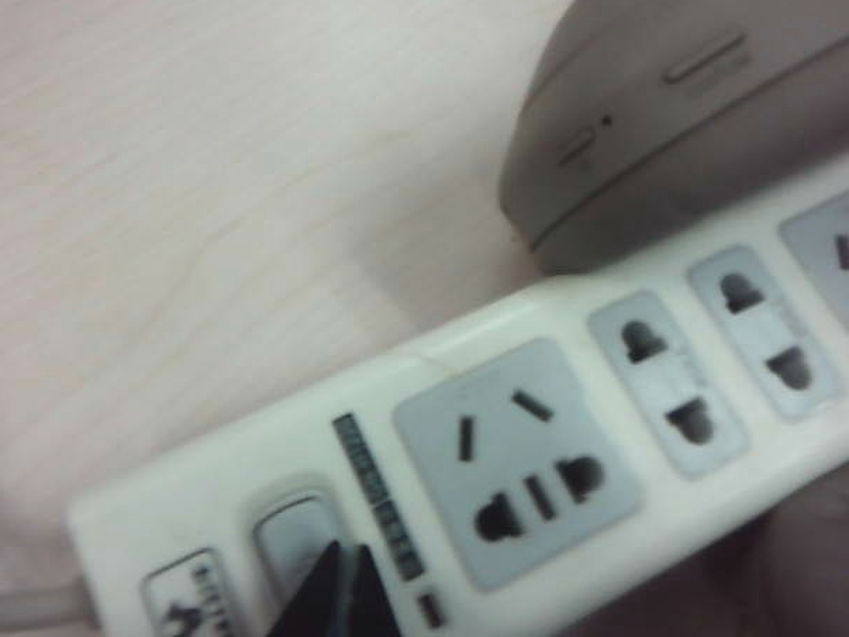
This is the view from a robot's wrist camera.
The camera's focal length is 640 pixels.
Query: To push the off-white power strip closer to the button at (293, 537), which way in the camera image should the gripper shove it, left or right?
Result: left
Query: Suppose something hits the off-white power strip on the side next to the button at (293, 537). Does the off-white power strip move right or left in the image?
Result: right
